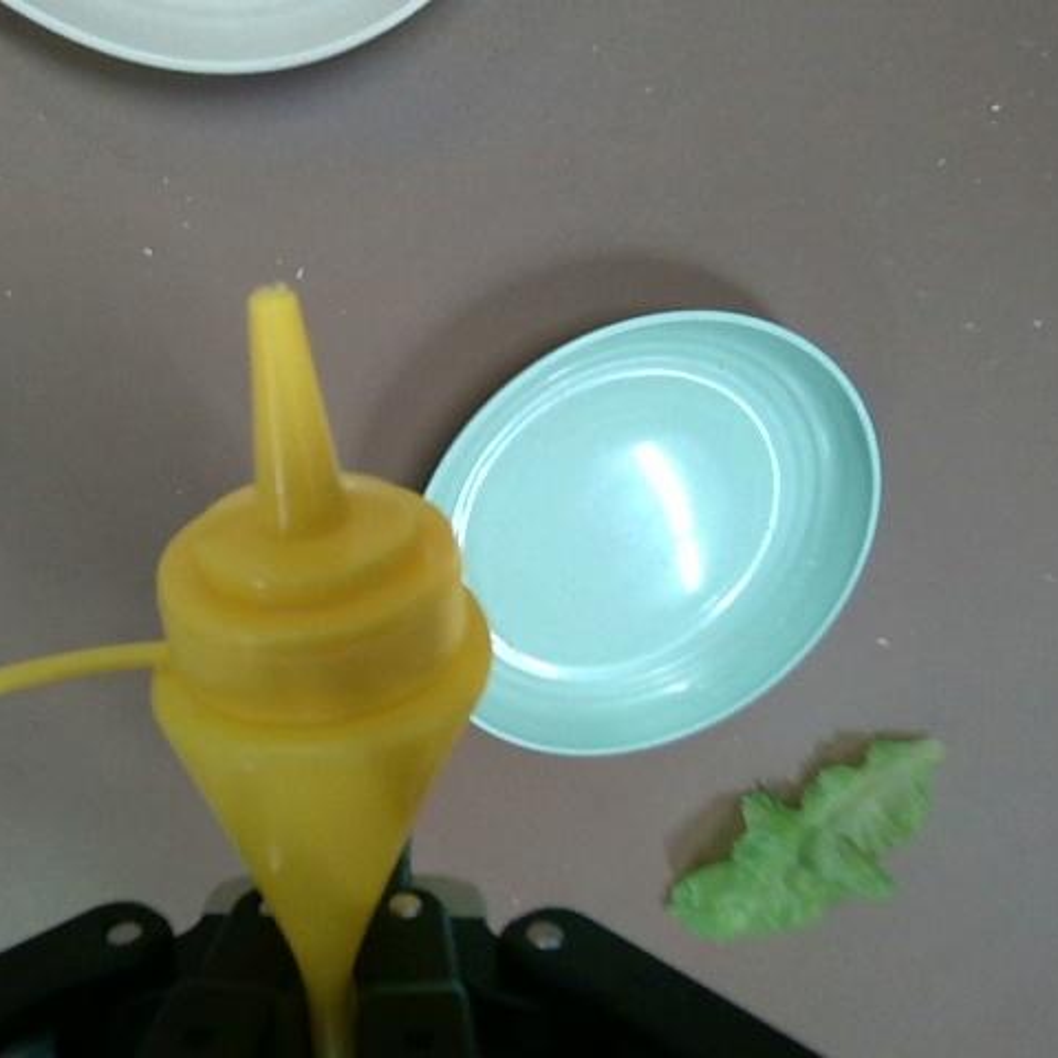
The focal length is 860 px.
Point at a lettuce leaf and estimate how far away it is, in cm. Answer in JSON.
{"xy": [805, 858], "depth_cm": 47.4}
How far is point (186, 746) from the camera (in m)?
0.09
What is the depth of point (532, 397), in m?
0.30
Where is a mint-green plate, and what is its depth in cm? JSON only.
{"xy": [664, 497], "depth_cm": 34.8}
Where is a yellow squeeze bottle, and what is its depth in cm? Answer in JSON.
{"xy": [316, 693], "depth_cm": 8.9}
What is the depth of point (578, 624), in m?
0.37
